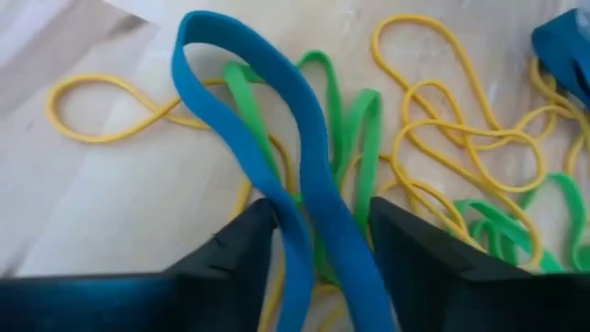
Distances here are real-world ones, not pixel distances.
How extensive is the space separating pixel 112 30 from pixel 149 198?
6.2cm

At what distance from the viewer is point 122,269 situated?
0.094 meters

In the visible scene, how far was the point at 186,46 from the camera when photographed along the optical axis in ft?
0.355

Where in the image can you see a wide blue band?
(312, 123)

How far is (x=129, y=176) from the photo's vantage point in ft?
0.324

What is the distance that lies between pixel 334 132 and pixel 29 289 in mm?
95

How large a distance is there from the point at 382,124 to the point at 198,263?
0.289ft

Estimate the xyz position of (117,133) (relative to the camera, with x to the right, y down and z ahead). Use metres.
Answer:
(-0.059, -0.011, 0.100)

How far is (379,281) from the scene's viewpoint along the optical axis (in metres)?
0.092

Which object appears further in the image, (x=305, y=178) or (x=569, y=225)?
(x=569, y=225)

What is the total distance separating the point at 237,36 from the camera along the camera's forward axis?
104 mm

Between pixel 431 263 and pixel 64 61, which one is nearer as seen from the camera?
pixel 431 263

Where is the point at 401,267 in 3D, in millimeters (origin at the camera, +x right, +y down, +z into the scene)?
(28, 27, 79)

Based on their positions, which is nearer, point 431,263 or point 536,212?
point 431,263

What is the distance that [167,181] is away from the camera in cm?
10.1

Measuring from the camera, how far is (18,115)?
0.095 metres

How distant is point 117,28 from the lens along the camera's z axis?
0.106 m

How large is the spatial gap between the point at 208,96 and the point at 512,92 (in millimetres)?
134
